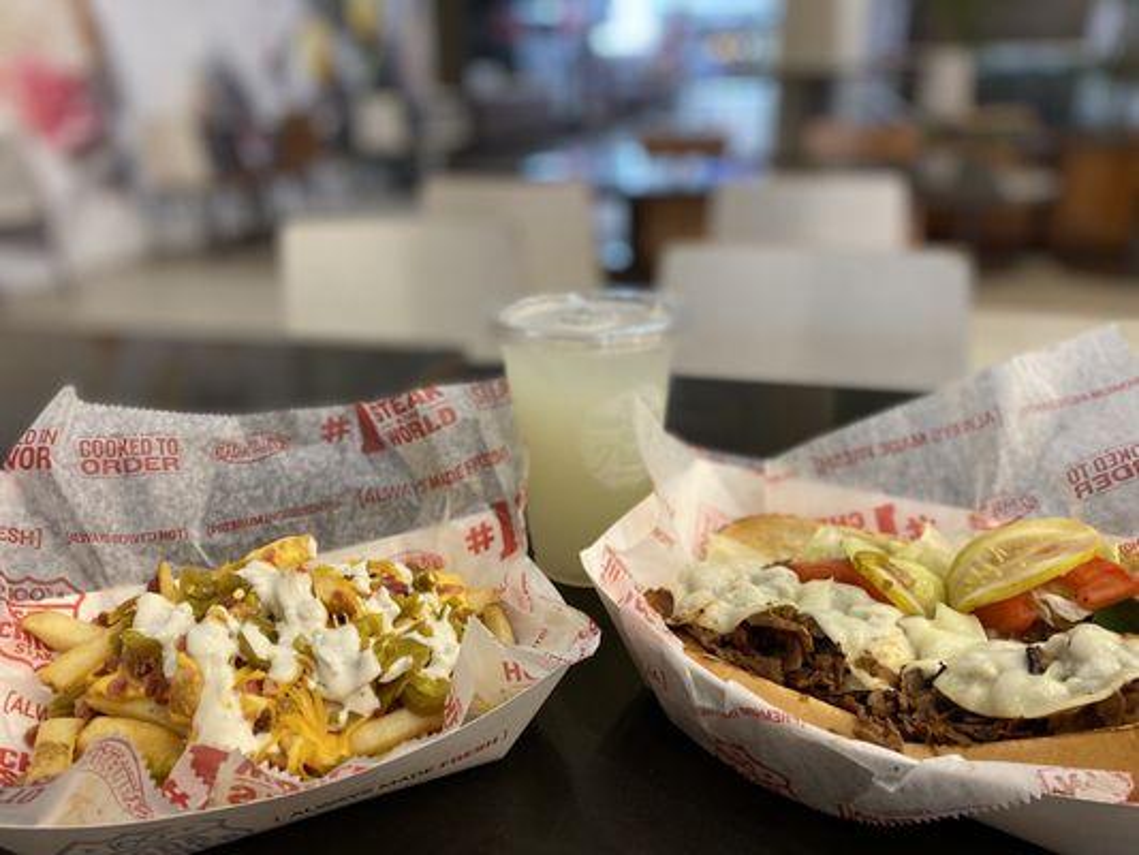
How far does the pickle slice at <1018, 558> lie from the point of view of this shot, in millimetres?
around 542 mm
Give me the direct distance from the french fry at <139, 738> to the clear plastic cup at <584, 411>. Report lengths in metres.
around 0.22 m
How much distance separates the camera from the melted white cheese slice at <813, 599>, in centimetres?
around 54 cm
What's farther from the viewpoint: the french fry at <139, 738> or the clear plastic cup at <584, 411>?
the clear plastic cup
